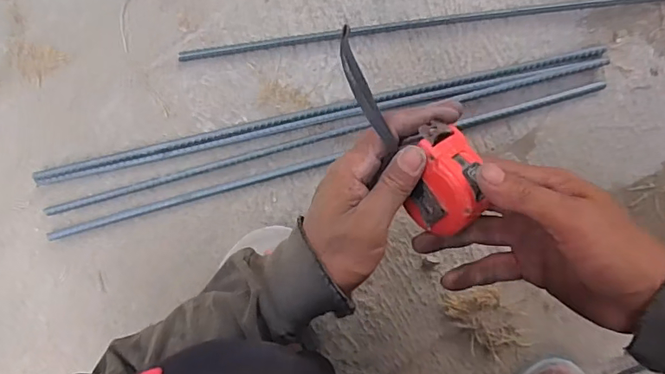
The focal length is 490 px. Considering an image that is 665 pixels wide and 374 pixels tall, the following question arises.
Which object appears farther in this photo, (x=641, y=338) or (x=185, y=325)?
(x=185, y=325)

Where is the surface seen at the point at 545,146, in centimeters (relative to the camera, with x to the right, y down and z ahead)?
(23.1, -4.4, 53.1)

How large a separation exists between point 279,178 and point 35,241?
0.867 feet

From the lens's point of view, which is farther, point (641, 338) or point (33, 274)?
point (33, 274)

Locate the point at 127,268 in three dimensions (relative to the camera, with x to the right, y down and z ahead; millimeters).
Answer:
(-219, 87, 524)

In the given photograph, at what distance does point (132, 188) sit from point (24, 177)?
110 millimetres

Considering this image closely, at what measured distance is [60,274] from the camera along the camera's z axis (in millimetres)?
522

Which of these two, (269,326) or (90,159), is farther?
(90,159)

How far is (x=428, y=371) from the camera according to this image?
544 mm

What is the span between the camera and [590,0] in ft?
1.712

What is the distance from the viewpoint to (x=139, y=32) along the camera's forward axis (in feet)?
1.659

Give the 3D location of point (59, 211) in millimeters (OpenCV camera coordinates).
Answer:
(-288, 26, 517)

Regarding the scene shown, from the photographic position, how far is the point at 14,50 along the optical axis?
508 mm

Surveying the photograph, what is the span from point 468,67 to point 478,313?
10.38 inches

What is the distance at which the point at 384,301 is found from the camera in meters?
0.537

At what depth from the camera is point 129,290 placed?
1.729 feet

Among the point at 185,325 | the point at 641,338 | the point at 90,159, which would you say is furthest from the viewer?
the point at 90,159

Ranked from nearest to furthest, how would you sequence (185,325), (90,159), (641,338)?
1. (641,338)
2. (185,325)
3. (90,159)

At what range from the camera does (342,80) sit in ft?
1.710

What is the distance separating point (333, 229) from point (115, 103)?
0.324 metres

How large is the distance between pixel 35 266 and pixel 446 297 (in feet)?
1.440

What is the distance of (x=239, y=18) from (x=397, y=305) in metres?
0.351

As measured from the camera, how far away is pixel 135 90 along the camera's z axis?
1.679ft
